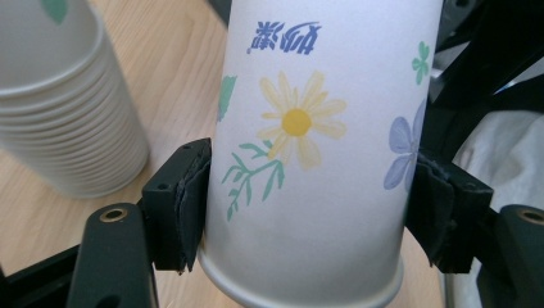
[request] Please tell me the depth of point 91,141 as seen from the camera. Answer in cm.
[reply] 15.1
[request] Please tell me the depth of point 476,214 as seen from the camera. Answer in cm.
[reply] 6.0
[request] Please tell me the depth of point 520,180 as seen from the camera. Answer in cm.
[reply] 21.7
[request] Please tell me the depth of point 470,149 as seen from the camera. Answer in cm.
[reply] 25.6
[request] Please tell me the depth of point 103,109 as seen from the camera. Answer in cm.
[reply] 14.4
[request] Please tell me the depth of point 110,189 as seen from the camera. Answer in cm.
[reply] 19.2
